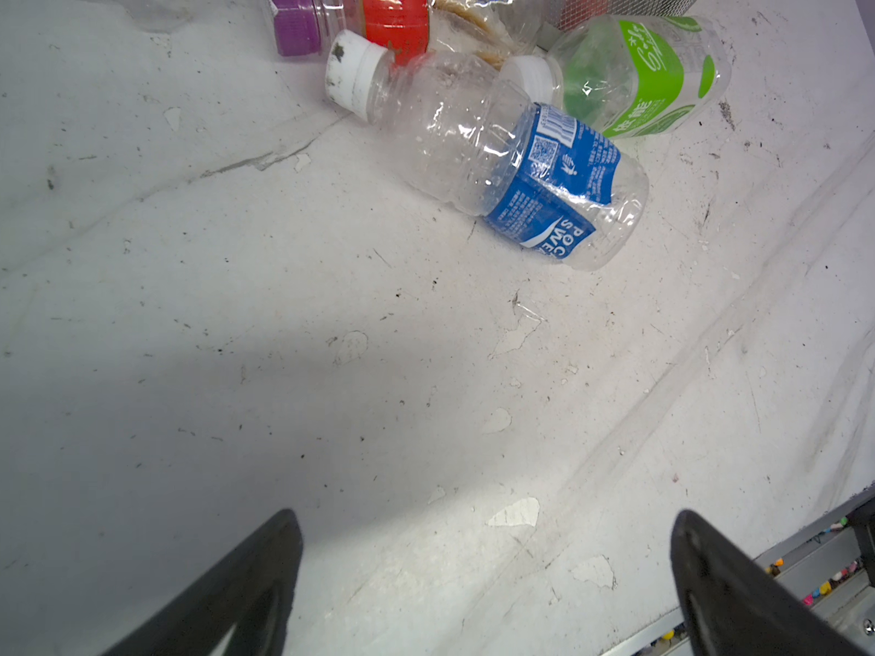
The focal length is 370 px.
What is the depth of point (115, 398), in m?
0.15
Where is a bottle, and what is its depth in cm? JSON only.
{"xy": [479, 146], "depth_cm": 16.8}
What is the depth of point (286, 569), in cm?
8.7
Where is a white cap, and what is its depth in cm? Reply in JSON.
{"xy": [355, 56], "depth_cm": 16.6}
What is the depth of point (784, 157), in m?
0.36
